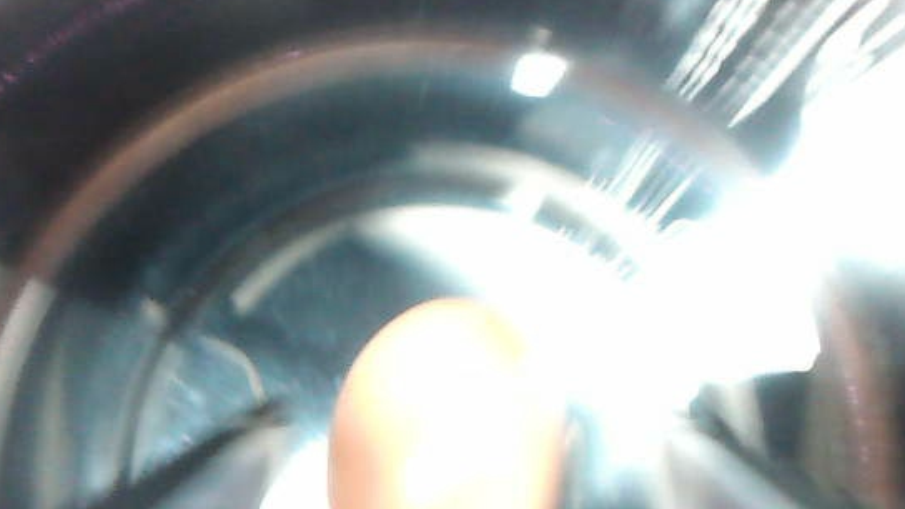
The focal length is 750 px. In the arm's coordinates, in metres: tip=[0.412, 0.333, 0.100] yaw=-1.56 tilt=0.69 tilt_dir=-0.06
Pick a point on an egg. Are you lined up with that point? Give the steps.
Egg: at (446, 479)
Where the gripper would land if it went straight down: (463, 426)
Error right in the picture ≈ -0.003 m
Error up in the picture ≈ -0.010 m
Picture right, in the arm's axes = (cos(yaw), sin(yaw)) = (cos(-1.56), sin(-1.56)) = (0.011, -1.000)
Picture up, in the arm's axes = (-sin(yaw), cos(yaw)) = (1.000, 0.011)
Move = error right · picture right + error up · picture up = -0.003 · (0.011, -1.000) + (-0.010) · (1.000, 0.011) = (-0.010, 0.003) m
New position = tip + move = (0.412, 0.333) + (-0.010, 0.003) = (0.402, 0.336) m
Length of the move = √((-0.010)² + 0.003²) = 0.010 m
Lined up (within 0.02 m)? 0.010 < 0.02, so yes
